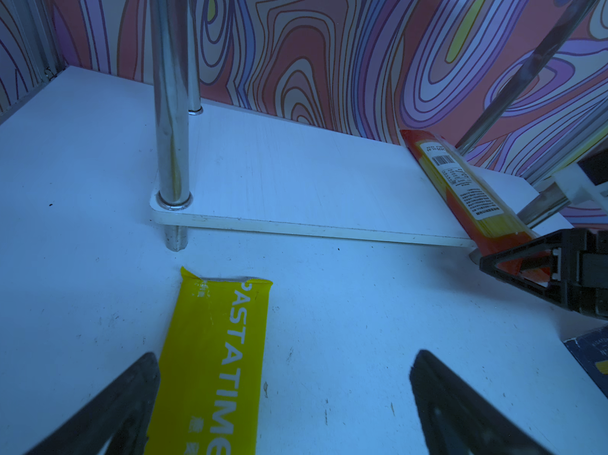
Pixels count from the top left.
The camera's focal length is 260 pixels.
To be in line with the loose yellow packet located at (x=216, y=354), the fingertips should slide 5.2 cm to the left.
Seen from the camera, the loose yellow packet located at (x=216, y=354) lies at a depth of 20.1 cm.
